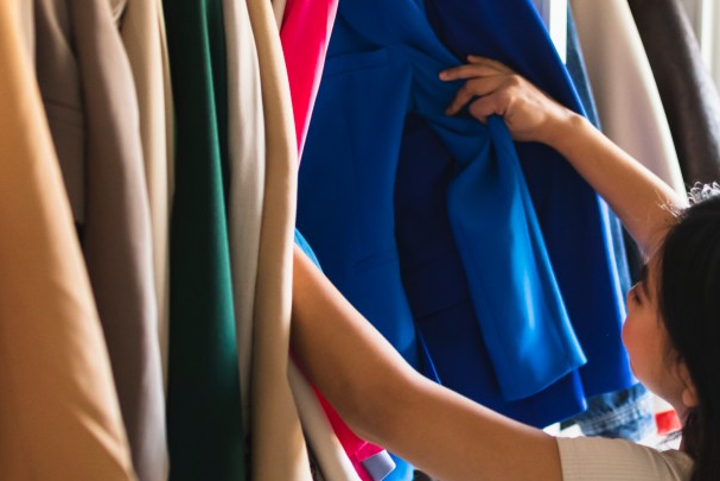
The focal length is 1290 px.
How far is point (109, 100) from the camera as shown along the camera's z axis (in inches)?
37.6

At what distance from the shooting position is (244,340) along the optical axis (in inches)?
45.1

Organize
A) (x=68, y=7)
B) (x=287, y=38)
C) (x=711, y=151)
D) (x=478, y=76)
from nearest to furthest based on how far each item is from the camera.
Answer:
(x=68, y=7), (x=287, y=38), (x=478, y=76), (x=711, y=151)

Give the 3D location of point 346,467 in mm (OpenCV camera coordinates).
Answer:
(-12, 213, 1208)

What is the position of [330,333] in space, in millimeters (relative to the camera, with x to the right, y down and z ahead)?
(-28, 88, 1218)

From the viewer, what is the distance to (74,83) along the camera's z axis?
956mm

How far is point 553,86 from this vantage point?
1.58m

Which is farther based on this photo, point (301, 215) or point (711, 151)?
point (711, 151)

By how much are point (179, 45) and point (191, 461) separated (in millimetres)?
348

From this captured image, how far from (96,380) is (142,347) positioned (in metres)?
0.12

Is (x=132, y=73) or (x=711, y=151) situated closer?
(x=132, y=73)

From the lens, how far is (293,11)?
1267mm

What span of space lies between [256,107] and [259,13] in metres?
0.09

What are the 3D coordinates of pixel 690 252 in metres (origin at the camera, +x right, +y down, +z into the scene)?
(0.33, 0.01, 1.27)

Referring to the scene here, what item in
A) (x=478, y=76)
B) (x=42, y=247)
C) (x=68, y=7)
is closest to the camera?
(x=42, y=247)

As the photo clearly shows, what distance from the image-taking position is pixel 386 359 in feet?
4.07

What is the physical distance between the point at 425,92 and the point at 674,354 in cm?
44

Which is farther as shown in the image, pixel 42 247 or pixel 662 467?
pixel 662 467

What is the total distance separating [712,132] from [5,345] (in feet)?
4.59

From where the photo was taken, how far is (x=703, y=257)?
1252 mm

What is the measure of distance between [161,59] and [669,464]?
25.9 inches

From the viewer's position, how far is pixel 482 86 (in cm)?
151

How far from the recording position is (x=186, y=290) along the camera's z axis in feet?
3.53
